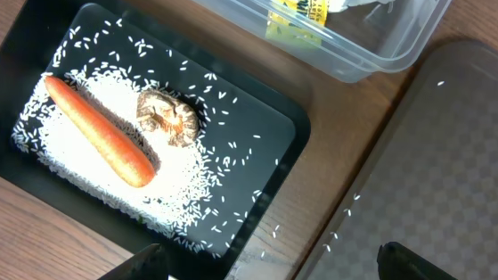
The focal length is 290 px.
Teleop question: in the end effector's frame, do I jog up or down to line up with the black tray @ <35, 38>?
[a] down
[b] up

[b] up

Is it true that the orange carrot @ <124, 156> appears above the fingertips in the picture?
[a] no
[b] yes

[b] yes

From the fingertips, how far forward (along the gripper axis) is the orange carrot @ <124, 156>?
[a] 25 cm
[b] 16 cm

[b] 16 cm

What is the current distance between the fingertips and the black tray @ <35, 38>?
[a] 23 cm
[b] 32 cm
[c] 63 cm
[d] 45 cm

[b] 32 cm

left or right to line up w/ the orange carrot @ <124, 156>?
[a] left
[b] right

[a] left

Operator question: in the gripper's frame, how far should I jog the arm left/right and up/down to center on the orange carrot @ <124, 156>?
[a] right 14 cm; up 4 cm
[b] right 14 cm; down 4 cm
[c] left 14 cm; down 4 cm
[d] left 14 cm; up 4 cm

[c] left 14 cm; down 4 cm

